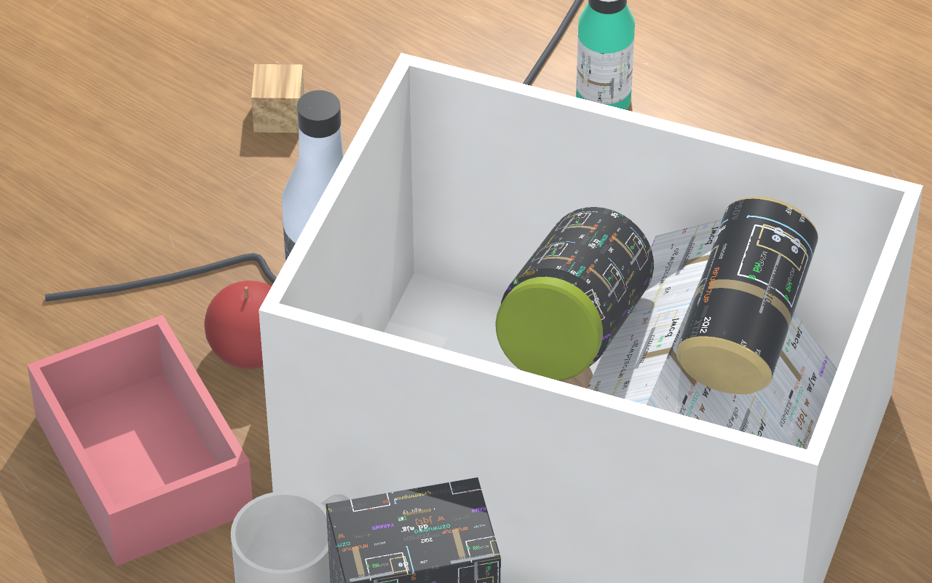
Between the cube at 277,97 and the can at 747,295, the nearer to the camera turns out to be the can.
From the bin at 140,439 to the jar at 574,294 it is 39 centimeters.
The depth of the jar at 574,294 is 203 centimeters.
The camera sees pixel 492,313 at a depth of 233 centimeters.
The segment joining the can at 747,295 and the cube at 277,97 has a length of 53 centimeters.
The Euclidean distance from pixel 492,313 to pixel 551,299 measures 30 centimeters.
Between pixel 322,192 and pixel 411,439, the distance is 21 centimeters.
